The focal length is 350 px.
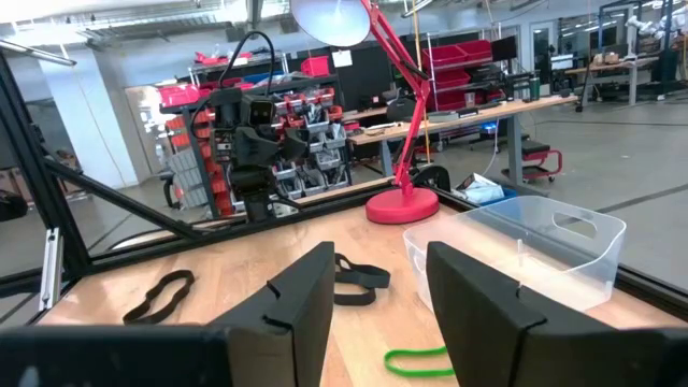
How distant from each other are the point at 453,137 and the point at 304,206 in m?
4.22

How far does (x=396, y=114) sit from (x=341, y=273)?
10.063 feet

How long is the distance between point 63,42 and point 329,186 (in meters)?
4.92

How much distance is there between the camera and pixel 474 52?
447.2cm

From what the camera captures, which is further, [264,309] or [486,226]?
[486,226]

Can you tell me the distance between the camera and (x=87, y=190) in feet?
2.16

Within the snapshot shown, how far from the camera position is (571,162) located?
340.4 centimetres

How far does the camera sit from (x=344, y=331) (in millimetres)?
385

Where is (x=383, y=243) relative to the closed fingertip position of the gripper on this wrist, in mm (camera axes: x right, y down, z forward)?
(52, 62, 470)

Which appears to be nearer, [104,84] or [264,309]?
[264,309]

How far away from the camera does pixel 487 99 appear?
345.2 cm

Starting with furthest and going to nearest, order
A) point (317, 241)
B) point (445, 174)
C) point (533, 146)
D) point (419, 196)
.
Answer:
point (533, 146)
point (445, 174)
point (419, 196)
point (317, 241)

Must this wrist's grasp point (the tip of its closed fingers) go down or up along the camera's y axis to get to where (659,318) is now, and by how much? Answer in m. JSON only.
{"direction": "down", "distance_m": 0.096}

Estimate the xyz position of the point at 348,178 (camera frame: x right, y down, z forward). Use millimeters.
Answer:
(23, -116, 2492)

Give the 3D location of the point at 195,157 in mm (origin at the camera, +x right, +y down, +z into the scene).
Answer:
(-1160, -291, 2665)

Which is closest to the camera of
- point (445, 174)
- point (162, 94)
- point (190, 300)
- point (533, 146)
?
point (190, 300)

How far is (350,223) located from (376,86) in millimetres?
4424

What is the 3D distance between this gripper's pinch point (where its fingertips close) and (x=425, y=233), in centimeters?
34.6

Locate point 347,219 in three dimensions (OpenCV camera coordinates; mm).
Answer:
(4, 51, 722)

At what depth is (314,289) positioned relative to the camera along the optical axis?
2.88 inches

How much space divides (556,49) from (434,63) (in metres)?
2.23

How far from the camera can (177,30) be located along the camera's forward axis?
5137 millimetres

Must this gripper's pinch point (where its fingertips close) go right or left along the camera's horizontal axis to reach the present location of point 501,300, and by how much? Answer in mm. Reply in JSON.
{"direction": "right", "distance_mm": 20}

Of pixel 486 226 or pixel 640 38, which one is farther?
pixel 640 38

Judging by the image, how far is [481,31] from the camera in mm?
5099

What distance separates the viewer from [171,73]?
17.497ft

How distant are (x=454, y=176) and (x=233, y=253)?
10.268 ft
